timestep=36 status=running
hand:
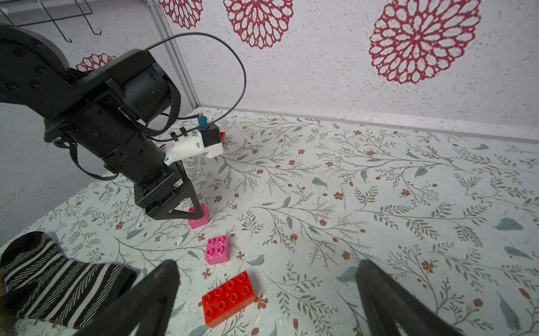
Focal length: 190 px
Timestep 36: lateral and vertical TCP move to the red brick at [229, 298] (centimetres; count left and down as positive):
(5, 16)
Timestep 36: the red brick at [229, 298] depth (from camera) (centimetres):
24
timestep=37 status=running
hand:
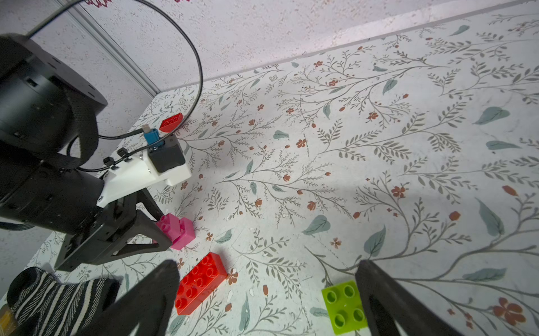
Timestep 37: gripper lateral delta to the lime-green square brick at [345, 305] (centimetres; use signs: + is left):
-7
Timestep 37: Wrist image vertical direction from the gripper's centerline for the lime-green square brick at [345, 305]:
down
